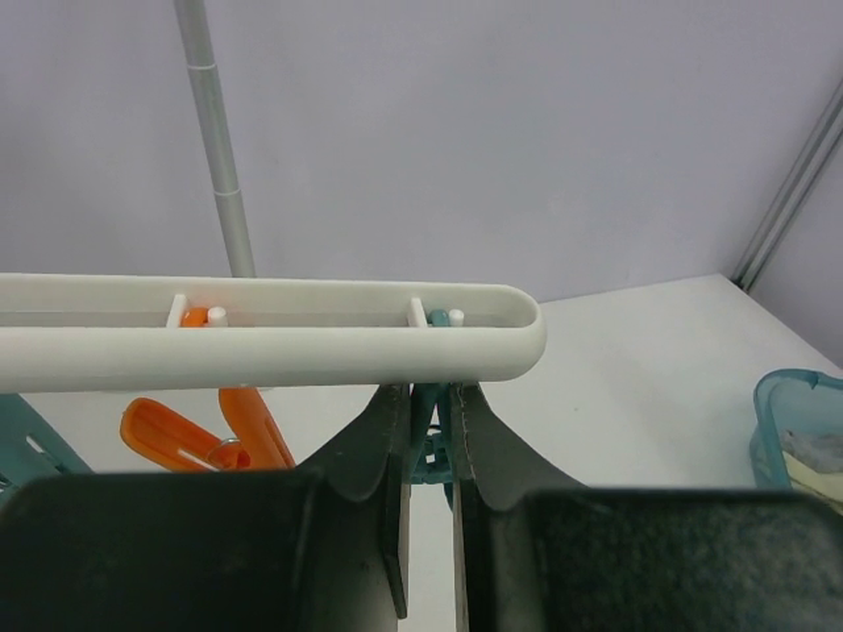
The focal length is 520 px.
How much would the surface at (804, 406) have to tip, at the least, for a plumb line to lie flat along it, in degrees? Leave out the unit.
22
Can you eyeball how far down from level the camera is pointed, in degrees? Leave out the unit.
40
